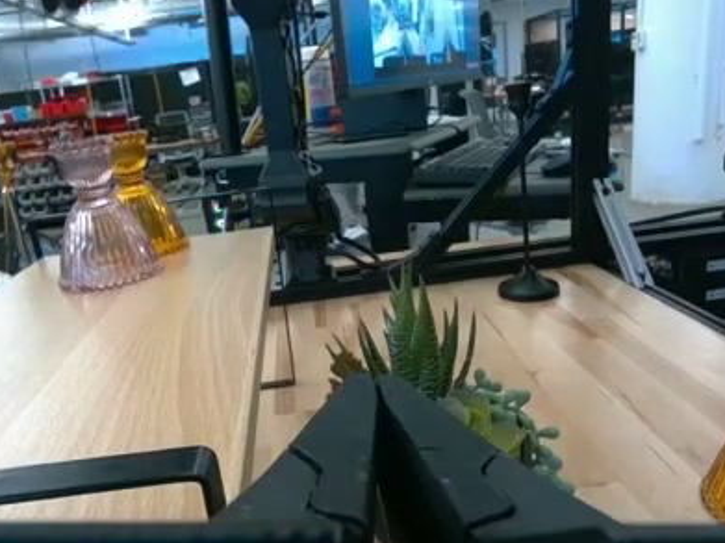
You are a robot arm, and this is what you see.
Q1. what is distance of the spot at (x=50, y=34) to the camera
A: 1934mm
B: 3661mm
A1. B

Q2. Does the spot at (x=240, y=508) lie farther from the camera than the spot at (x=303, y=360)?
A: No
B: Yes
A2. A

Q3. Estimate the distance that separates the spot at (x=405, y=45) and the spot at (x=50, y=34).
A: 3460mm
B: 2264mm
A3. A

